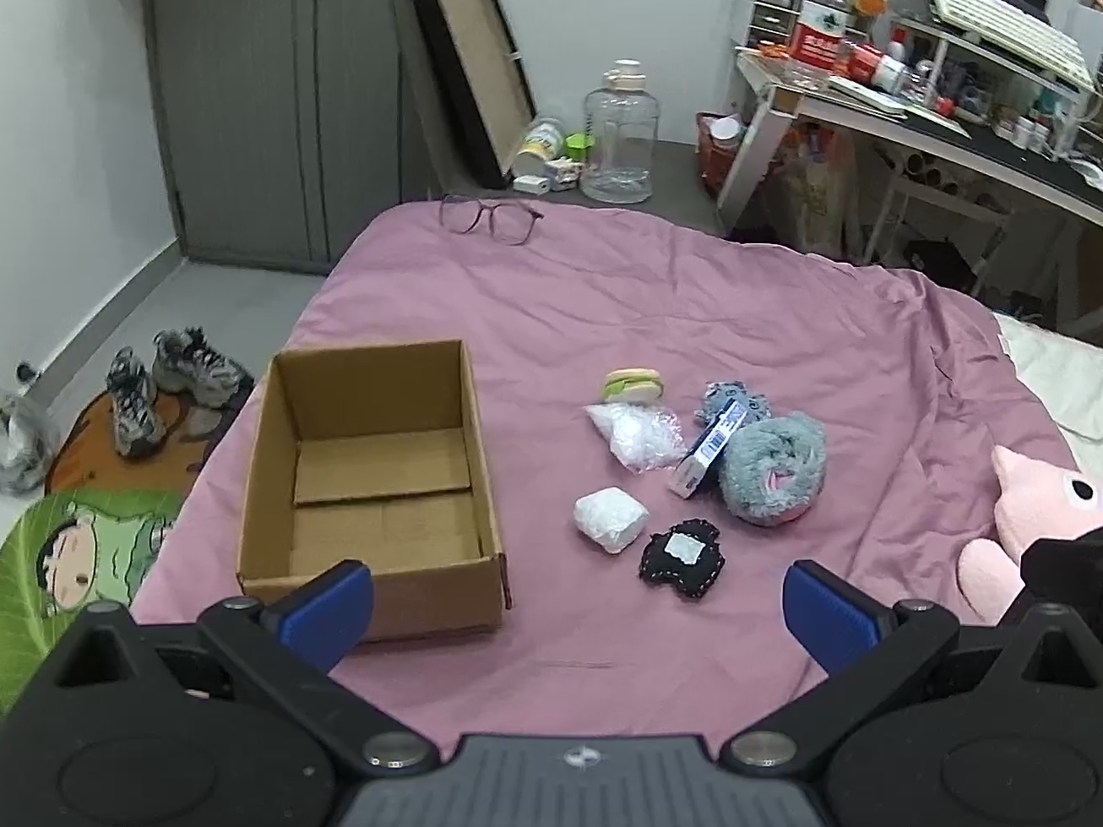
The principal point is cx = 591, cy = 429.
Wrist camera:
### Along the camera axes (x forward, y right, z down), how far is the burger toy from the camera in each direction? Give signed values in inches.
(21.6, 1.9, -1.1)

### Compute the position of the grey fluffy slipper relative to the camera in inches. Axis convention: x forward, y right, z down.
(17.9, 5.6, 1.6)

